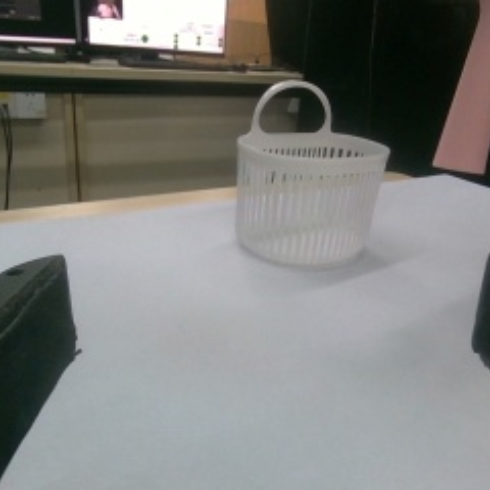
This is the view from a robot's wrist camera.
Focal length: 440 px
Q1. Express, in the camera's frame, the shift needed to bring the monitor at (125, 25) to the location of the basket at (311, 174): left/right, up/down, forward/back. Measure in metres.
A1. 0.459 m to the right, 0.786 m down, 1.350 m back

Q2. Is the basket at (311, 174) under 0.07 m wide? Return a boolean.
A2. false

